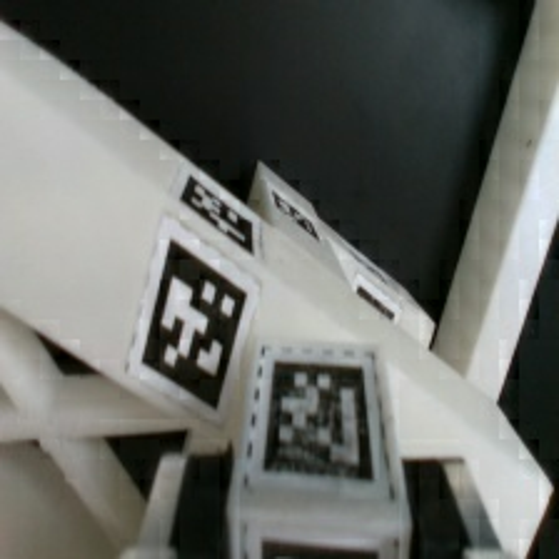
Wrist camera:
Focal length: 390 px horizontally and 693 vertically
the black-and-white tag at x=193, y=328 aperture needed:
27 mm
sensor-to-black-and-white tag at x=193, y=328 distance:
106 mm
